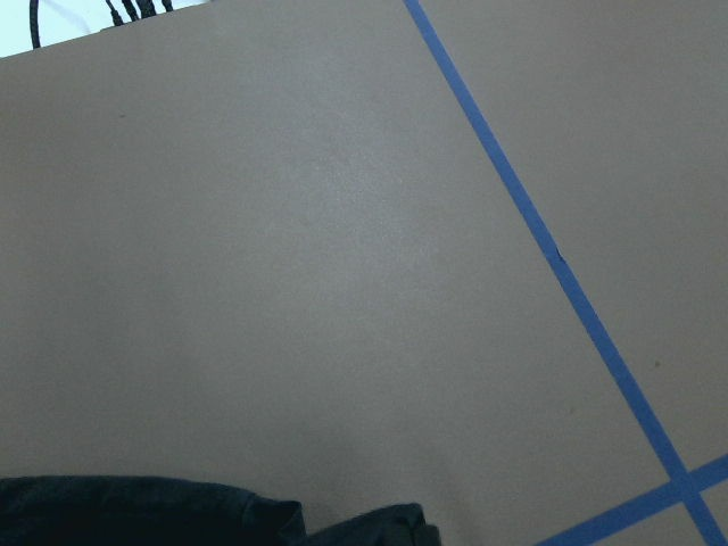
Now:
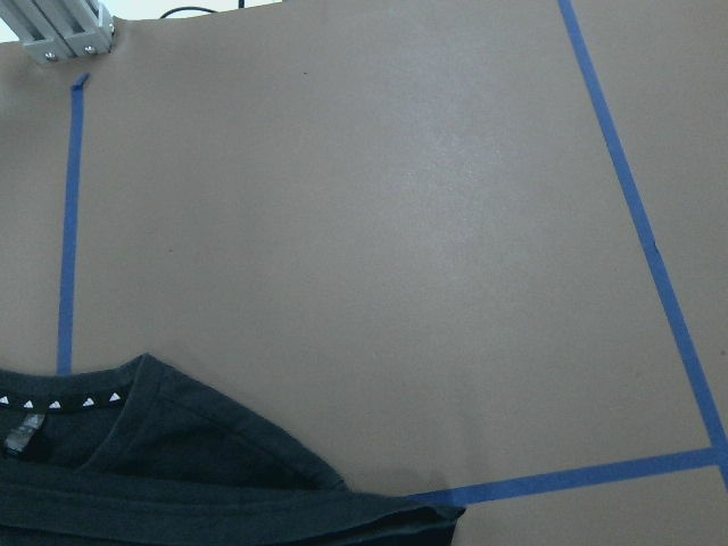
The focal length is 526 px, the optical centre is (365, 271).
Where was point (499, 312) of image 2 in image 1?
[401, 367]
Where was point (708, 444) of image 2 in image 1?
[666, 478]
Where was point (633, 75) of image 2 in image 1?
[497, 70]
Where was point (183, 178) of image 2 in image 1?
out of view
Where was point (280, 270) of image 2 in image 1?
[116, 369]
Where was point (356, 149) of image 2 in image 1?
[197, 198]
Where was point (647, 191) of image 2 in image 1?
[538, 194]
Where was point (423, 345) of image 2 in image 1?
[316, 430]
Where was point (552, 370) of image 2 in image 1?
[475, 427]
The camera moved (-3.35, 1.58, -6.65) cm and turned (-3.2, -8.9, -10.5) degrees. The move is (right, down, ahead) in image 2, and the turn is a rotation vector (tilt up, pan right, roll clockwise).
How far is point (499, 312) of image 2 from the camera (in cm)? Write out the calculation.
Match in image 1: (401, 367)
Lens distortion: small
Corrected for the turn = (401, 367) rotated by (3.2, 8.9, 10.5) degrees = (468, 351)
Disparity in y = 351 - 312 = 39 px
Pixels from centre = 351 - 271 = 80 px
Depth = (focal length * move down - pixels from centre * move ahead) / disparity = (526 * 1.58 - 80 * (-6.65)) / 39 = (831.08 - (-532)) / 39 = 1363.08 / 39 = 35.0 cm
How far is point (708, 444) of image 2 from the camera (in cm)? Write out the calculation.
Match in image 1: (666, 478)
Lens distortion: small
Corrected for the turn = (666, 478) rotated by (3.2, 8.9, 10.5) degrees = (730, 527)
Disparity in y = 527 - 444 = 83 px
Pixels from centre = 527 - 271 = 256 px
Depth = (focal length * move down - pixels from centre * move ahead) / disparity = (526 * 1.58 - 256 * (-6.65)) / 83 = (831.08 - (-1702.4)) / 83 = 2533.48 / 83 = 30.5 cm
